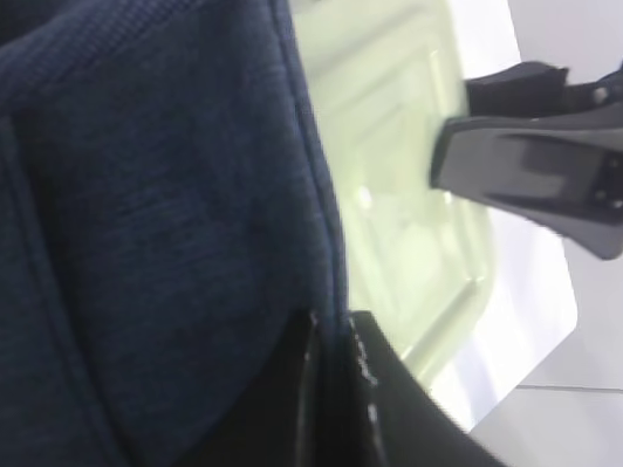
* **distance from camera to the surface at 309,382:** 9.1 cm
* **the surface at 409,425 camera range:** 7.8 cm
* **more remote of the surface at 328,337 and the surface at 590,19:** The surface at 590,19
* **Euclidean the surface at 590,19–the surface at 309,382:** 77.4 cm
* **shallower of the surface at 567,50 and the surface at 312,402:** The surface at 312,402
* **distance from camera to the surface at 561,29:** 73.5 cm
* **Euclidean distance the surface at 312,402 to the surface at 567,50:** 78.0 cm
